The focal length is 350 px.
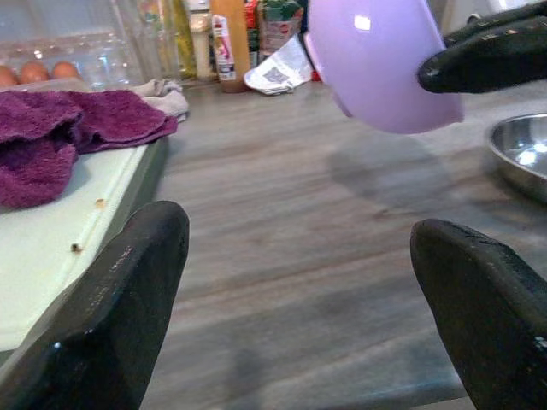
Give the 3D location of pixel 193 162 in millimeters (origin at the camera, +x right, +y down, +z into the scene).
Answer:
(-81, -40, 343)

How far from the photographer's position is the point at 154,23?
568 millimetres

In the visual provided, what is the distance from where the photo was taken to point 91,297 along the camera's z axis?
2.33 inches

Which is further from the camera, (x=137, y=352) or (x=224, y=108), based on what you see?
(x=224, y=108)

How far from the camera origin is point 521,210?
0.24 metres

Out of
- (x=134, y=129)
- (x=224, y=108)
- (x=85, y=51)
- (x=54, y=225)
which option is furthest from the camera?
(x=85, y=51)

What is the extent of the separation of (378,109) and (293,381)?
0.487 feet

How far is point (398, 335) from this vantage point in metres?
0.16

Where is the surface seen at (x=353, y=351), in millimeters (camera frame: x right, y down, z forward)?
(36, 68, 157)

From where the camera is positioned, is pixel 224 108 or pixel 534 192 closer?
pixel 534 192

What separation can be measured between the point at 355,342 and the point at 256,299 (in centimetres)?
5.6

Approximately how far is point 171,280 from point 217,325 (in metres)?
0.10

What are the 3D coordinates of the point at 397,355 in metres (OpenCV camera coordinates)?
(0.055, 0.068, 0.153)

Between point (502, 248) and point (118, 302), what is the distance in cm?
7.7

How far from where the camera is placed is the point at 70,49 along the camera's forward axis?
1.849 feet

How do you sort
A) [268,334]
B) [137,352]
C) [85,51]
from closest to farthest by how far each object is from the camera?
[137,352] < [268,334] < [85,51]

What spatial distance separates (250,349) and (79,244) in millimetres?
120

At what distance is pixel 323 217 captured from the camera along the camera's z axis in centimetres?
24.7

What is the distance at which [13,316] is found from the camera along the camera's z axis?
0.523ft

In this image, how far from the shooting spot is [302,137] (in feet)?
1.24

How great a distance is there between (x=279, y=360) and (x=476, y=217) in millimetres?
168

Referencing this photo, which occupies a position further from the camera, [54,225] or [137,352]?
[54,225]

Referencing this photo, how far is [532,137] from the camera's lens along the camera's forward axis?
0.28 m
